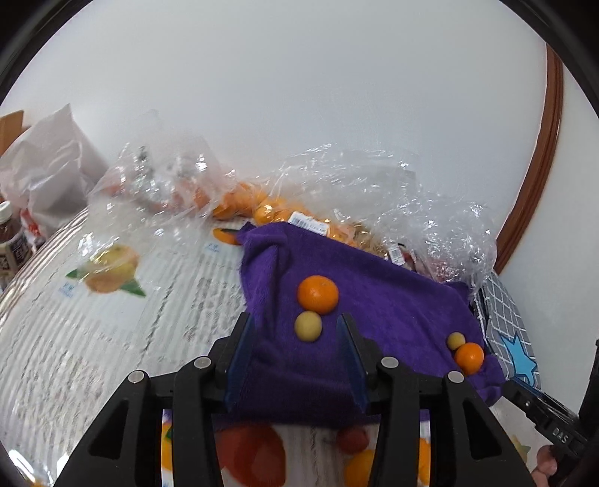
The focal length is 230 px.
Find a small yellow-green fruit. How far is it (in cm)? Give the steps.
Location: (308, 326)
Endpoints: (308, 310), (308, 342)
Size in pixels = 342 - 310 = 32 px
Actual size: about 2.7 cm
Depth = focal length * actual size / size in pixels = 230 * 2.7 / 32 = 19.4 cm
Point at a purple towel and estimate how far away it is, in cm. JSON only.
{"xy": [393, 311], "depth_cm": 27.5}
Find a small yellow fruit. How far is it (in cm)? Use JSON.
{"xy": [456, 340], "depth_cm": 23.8}
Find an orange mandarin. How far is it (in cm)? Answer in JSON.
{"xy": [318, 294], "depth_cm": 21.3}
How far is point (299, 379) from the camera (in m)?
0.125
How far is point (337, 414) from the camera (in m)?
0.128
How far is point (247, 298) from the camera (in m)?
0.198
